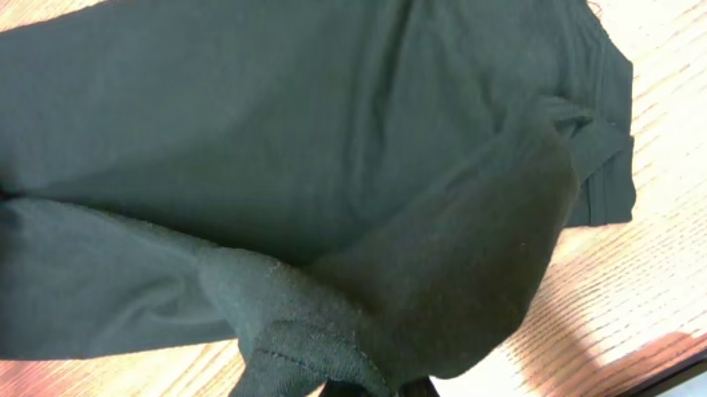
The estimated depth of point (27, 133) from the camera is 16.5 in.
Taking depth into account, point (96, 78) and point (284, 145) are 7.4 in apart.
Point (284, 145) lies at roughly 14.2 in from the camera.
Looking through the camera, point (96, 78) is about 15.8 in away.
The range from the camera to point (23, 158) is 16.6 in.
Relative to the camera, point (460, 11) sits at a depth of 12.6 in.
